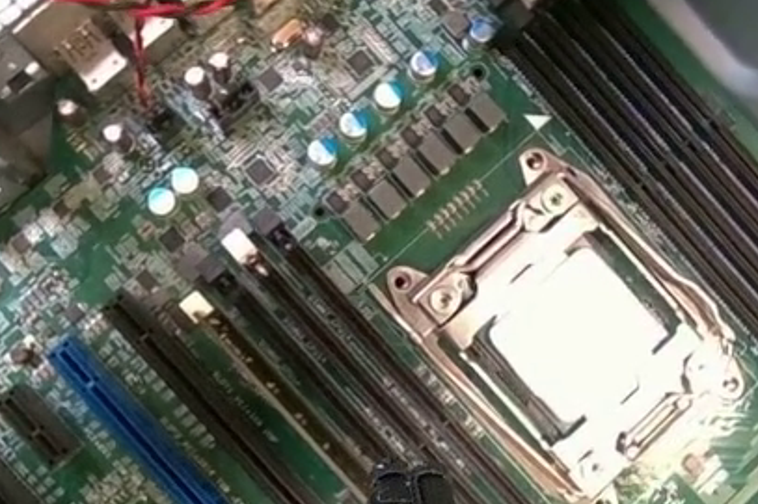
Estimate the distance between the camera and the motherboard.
The distance from the camera to the motherboard is 22.2 cm.

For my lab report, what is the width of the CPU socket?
The estimated width of the CPU socket is 8.9 cm.

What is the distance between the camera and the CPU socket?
As far as I can tell, the CPU socket is 22.1 cm from the camera.

